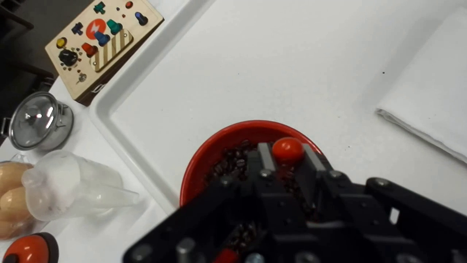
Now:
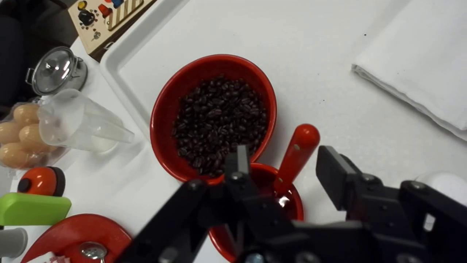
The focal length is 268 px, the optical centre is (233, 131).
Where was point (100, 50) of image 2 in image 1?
[87, 94]
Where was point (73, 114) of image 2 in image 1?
[67, 180]
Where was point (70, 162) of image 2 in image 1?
[63, 225]
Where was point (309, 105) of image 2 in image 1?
[333, 152]
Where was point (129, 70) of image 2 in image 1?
[124, 116]
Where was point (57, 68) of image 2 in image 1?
[39, 116]
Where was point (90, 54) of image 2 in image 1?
[76, 99]
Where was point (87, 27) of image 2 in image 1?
[69, 67]
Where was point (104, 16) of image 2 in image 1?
[89, 56]
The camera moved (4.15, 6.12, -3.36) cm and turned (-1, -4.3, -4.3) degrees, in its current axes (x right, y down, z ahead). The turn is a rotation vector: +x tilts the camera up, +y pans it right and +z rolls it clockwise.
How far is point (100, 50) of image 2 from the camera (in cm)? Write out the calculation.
Same point in image 1: (87, 94)
Lens distortion: small
With the camera's turn undone = (87, 94) rotated by (1, 4.3, 4.3) degrees = (115, 81)
Shift in y = 81 - 50 = 31 px
Pixels from centre = 81 - 131 = -50 px
Depth = (focal length * move down - pixels from centre * move ahead) / shift = (268 * 6.12 - (-50) * (-3.36)) / 31 = (1640.16 - 168) / 31 = 1472.16 / 31 = 47.5 cm
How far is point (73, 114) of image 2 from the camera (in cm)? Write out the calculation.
Same point in image 1: (67, 180)
Lens distortion: small
With the camera's turn undone = (67, 180) rotated by (1, 4.3, 4.3) degrees = (91, 162)
Shift in y = 162 - 114 = 48 px
Pixels from centre = 162 - 131 = 31 px
Depth = (focal length * move down - pixels from centre * move ahead) / shift = (268 * 6.12 - 31 * (-3.36)) / 48 = (1640.16 - (-104.16)) / 48 = 1744.32 / 48 = 36.3 cm
